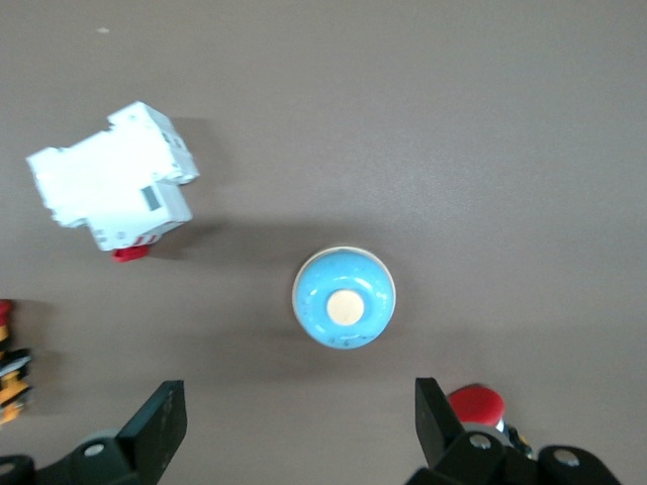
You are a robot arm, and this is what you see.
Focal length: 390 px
the white breaker lateral side = left
the white breaker camera depth = 9 inches
